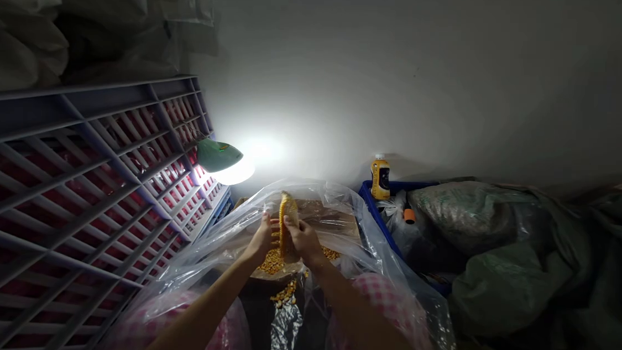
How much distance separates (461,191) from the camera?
0.547 metres

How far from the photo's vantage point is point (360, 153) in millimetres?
890

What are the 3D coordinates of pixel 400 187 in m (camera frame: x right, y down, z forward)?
(0.391, 0.070, 0.756)

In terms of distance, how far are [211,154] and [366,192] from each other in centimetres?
53.2

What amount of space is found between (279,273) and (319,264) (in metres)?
0.271

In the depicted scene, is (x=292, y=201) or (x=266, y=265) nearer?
(x=292, y=201)

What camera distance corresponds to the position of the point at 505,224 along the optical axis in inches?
17.44

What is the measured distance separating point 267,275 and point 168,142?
48.2 cm

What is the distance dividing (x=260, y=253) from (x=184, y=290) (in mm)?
130

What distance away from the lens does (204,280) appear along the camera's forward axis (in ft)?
1.110

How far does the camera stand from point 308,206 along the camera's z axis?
72.0 cm

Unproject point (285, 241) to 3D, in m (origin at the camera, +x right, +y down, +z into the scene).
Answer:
(-0.050, 0.173, 0.349)

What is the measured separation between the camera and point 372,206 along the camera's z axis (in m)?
0.604

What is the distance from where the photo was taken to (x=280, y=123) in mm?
693

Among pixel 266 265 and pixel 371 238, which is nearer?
pixel 371 238

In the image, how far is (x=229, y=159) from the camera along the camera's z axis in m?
0.400

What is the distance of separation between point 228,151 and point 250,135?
274 mm

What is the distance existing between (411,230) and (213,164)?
0.611m

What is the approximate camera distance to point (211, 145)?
0.374m

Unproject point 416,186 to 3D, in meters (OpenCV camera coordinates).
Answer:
(0.453, 0.062, 0.744)
